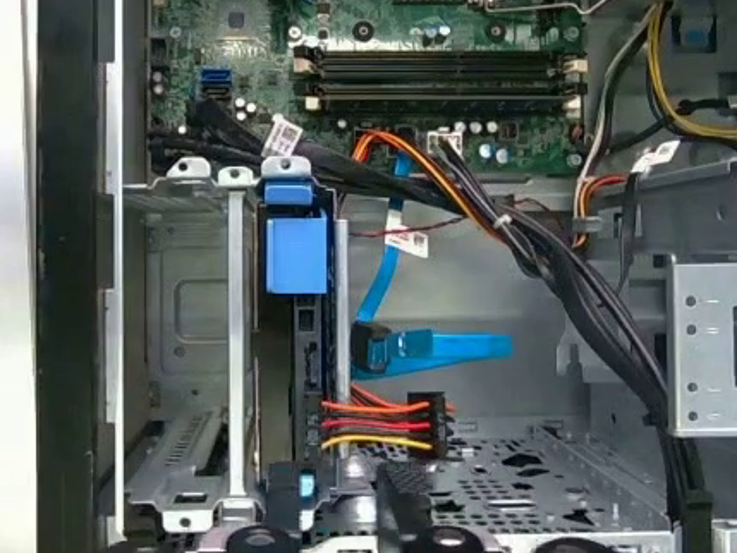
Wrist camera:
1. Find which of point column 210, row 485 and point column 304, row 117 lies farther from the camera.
Probably point column 304, row 117.
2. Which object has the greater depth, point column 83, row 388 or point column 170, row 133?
It's point column 170, row 133.
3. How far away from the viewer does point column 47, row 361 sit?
Around 215 millimeters.
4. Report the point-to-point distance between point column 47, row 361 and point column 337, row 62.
Approximately 230 millimeters.
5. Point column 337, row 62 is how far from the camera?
Somewhere near 370 millimeters.
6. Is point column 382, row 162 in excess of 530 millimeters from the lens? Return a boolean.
false
